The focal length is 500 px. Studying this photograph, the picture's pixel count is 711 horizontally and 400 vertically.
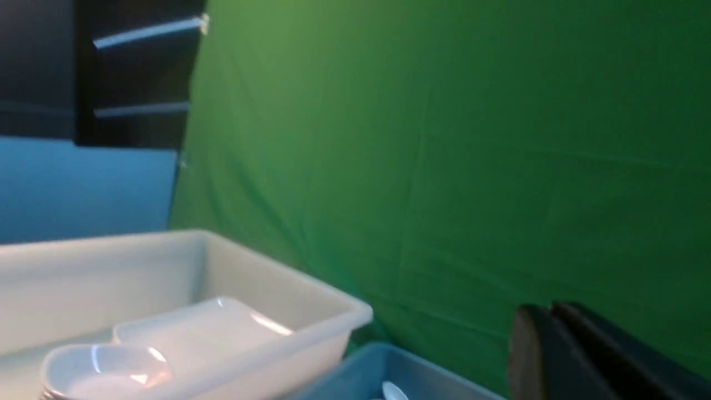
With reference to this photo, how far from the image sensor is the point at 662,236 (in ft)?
1.86

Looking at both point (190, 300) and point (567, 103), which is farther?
point (190, 300)

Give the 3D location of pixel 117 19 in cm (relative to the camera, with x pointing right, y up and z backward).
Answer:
(-51.4, 39.2, -104.7)

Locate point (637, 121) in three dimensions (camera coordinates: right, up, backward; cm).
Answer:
(30.6, 9.9, -57.2)

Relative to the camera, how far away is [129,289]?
0.81 metres

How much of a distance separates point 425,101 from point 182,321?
505 millimetres

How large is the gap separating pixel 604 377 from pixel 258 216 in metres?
0.82

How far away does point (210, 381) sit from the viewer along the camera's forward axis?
49.0cm

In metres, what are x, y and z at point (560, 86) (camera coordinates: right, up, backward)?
(0.234, 0.148, -0.610)

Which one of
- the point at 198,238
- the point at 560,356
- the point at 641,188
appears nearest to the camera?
the point at 560,356

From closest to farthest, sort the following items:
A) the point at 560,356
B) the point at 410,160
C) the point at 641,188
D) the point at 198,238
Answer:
the point at 560,356 < the point at 641,188 < the point at 410,160 < the point at 198,238

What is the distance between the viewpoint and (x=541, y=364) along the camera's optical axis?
0.09m

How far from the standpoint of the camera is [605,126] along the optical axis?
589mm

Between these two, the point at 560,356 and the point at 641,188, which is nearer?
the point at 560,356

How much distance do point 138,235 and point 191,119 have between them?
0.25m

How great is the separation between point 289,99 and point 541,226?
17.31 inches

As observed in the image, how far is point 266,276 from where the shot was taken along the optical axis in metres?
0.84

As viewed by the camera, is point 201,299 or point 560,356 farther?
point 201,299

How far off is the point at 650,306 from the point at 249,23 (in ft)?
2.37

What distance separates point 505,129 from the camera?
0.65 metres

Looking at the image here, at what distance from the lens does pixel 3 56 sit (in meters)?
1.03

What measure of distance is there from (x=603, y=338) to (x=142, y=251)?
0.81 meters

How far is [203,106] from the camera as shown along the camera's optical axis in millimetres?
917
